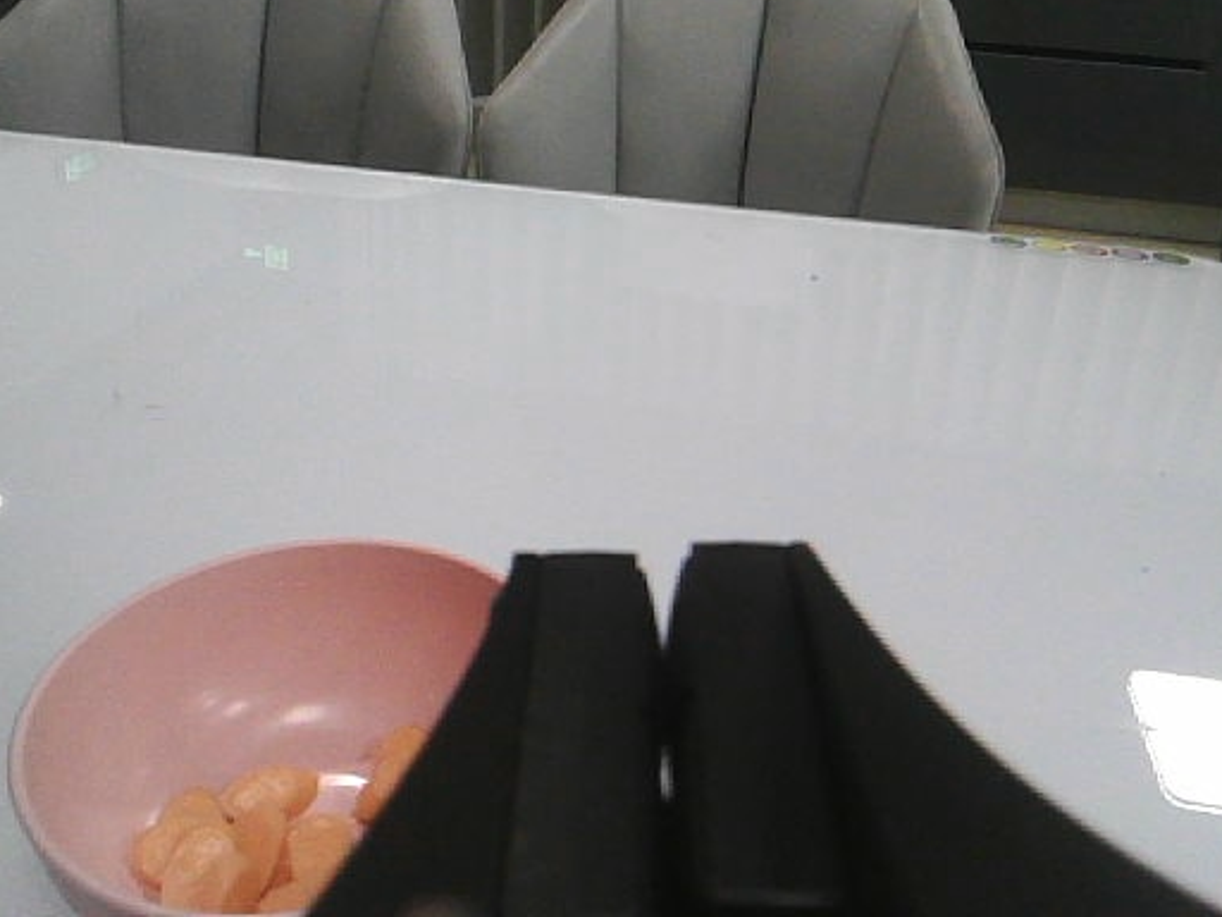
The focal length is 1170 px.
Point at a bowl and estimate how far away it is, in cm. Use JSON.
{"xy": [294, 653], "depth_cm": 35.9}
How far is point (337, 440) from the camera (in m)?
0.530
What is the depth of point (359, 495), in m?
0.490
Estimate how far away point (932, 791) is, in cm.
7.7
